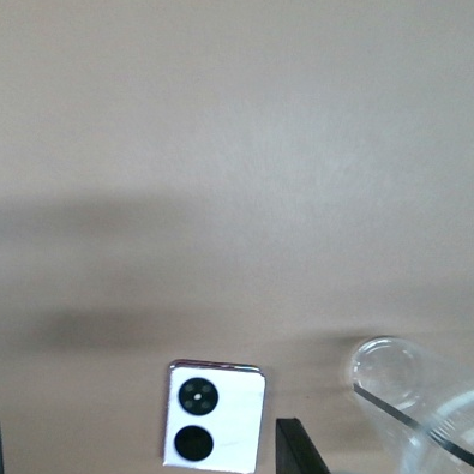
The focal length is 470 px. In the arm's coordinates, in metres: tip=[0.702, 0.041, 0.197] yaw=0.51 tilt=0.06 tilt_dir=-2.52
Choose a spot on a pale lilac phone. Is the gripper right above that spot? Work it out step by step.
Pale lilac phone: at (215, 415)
Spot straight below the gripper: (169, 303)
Gap right in the picture ≈ 0.036 m
Gap up in the picture ≈ -0.090 m
Picture right, in the arm's axes = (cos(yaw), sin(yaw)) = (cos(0.51), sin(0.51)) = (0.873, 0.488)
Picture up, in the arm's axes = (-sin(yaw), cos(yaw)) = (-0.488, 0.873)
Move = gap right · picture right + gap up · picture up = 0.036 · (0.873, 0.488) + (-0.090) · (-0.488, 0.873) = (0.075, -0.061) m
New position = tip + move = (0.702, 0.041) + (0.075, -0.061) = (0.777, -0.020) m
Length of the move = √(0.075² + (-0.061)²) = 0.097 m
Lined up (within 0.02 m)? 0.097 ≥ 0.02, so no
